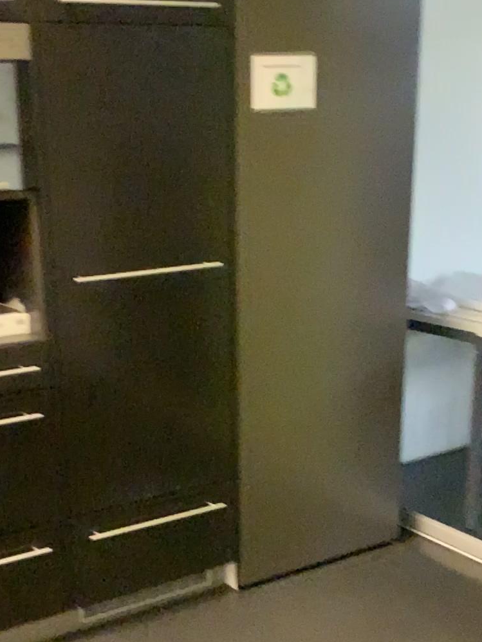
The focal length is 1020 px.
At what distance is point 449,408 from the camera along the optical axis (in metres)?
4.48

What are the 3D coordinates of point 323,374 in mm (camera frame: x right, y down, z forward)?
(258, 169, 3218)

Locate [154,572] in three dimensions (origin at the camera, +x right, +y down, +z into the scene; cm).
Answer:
(-26, 75, 298)

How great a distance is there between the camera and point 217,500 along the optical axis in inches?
120

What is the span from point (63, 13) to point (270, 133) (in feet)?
2.27

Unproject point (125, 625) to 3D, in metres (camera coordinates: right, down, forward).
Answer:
(-0.34, 0.89, 2.92)

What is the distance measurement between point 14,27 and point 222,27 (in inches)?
23.2

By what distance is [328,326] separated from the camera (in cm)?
319

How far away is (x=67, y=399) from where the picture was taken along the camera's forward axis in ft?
8.88

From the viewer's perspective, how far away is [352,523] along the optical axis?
11.2ft

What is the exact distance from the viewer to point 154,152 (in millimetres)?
2738

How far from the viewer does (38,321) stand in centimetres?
264

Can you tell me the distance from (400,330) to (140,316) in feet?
3.74

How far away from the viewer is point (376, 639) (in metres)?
2.88

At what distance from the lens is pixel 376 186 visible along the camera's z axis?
322 centimetres
